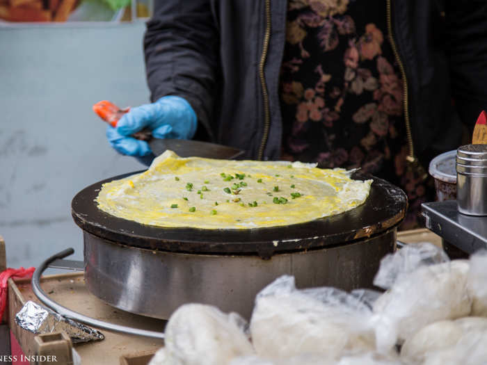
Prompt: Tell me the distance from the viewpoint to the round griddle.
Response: 33.0 inches

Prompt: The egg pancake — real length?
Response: 12.6 inches

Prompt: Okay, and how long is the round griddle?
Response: 12.8 inches

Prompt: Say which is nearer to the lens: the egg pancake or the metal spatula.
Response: The egg pancake

